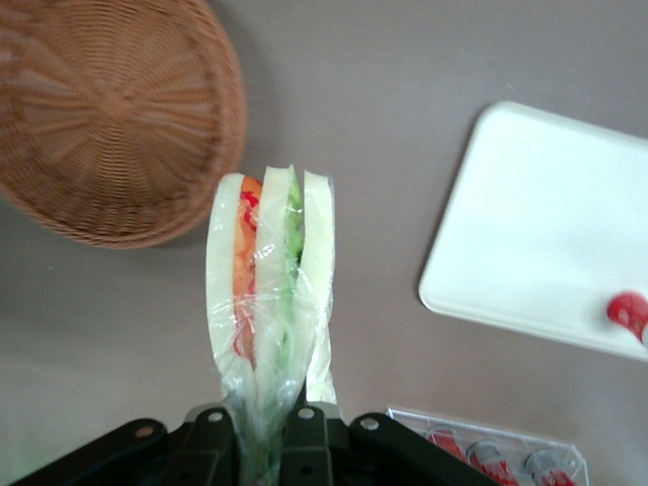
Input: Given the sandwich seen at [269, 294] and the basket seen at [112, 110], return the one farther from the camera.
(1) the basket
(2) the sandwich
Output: 1
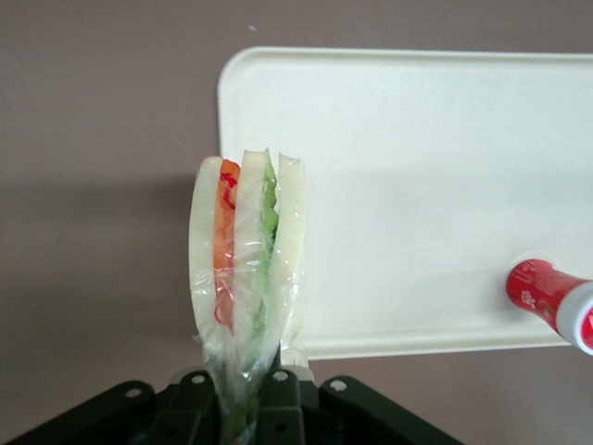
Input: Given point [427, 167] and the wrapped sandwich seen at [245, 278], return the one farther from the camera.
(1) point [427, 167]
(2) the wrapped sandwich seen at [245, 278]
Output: 1
